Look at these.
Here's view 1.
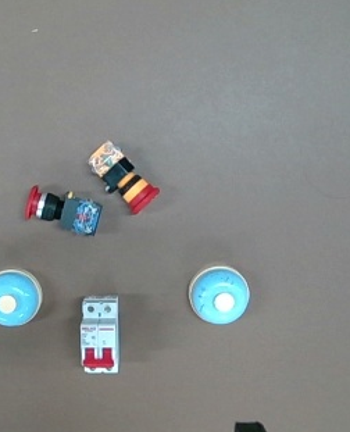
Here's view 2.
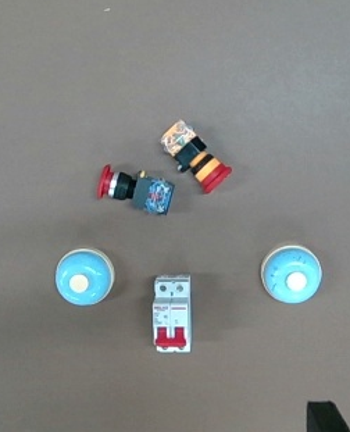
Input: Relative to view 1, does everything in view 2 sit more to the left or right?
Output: Right.
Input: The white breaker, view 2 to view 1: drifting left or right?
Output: Left.
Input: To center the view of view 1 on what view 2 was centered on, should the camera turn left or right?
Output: Left.
